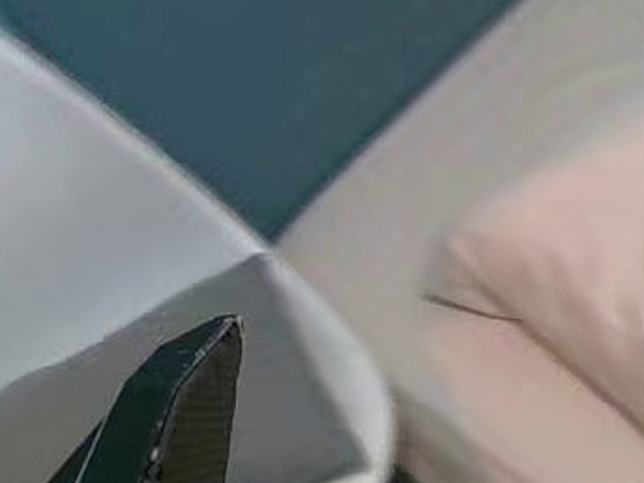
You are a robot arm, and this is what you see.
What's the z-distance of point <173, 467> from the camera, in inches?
around 3.3 inches
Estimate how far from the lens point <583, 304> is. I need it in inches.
around 20.1 inches
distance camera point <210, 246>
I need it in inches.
around 33.1 inches
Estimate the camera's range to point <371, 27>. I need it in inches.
around 36.7 inches
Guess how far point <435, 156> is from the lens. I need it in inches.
around 35.2 inches
